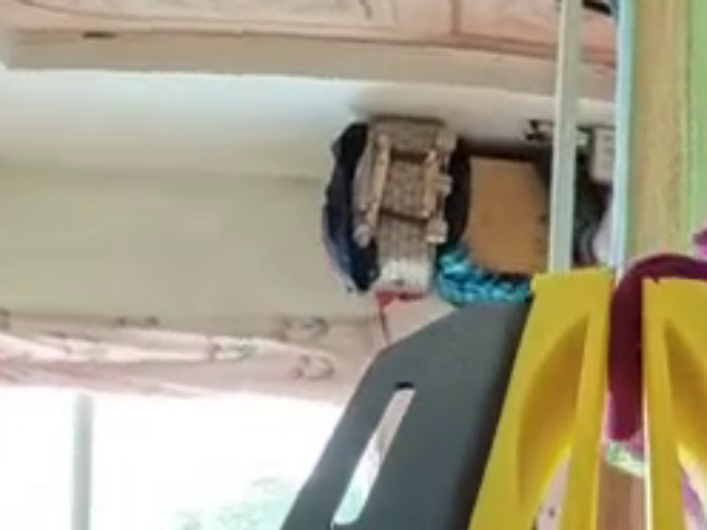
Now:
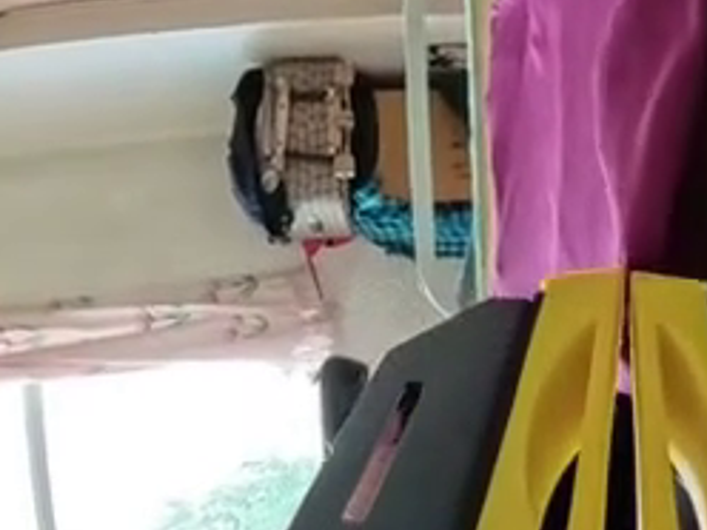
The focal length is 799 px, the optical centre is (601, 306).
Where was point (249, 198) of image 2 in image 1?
[339, 247]
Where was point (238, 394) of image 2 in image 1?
[293, 432]
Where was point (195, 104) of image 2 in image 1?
[290, 145]
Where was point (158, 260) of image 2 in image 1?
[232, 292]
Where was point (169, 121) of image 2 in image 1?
[261, 157]
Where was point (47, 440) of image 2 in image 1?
[93, 450]
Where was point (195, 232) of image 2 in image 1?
[272, 269]
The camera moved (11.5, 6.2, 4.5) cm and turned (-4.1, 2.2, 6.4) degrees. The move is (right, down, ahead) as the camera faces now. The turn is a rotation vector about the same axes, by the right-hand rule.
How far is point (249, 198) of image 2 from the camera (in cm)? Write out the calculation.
In image 1: (339, 247)
Lens distortion: too large to triangulate
Estimated depth: about 174.9 cm
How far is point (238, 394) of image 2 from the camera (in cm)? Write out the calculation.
In image 1: (293, 432)
Lens distortion: too large to triangulate
Estimated depth: about 244.4 cm
